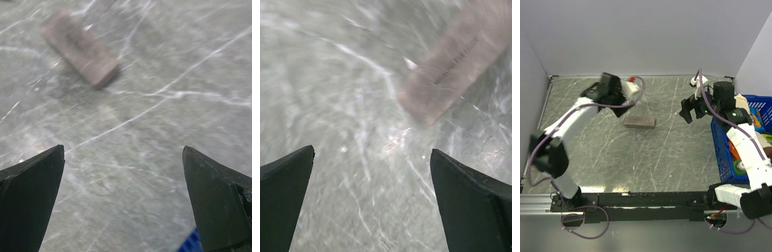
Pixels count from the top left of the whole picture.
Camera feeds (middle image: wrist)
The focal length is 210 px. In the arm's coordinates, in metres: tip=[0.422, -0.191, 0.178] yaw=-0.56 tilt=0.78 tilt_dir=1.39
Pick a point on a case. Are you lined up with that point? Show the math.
Case: pixel (464, 58)
Where the gripper would land if it went straight down: (415, 122)
Offset right in the image ≈ 0.060 m
Offset up in the image ≈ 0.083 m
Image right, in the arm's axes = (cos(yaw), sin(yaw)) = (cos(-0.56), sin(-0.56)) = (0.847, -0.531)
Image up, in the arm's axes = (-sin(yaw), cos(yaw)) = (0.531, 0.847)
Move = offset right × image right + offset up × image up = 0.060 × (0.847, -0.531) + 0.083 × (0.531, 0.847) = (0.095, 0.038) m
Goal = tip + move = (0.422, -0.191) + (0.095, 0.038) = (0.517, -0.153) m
Distance to move = √(0.095² + 0.038²) = 0.102 m
Lined up (within 0.02 m)? 0.102 ≥ 0.02, so no
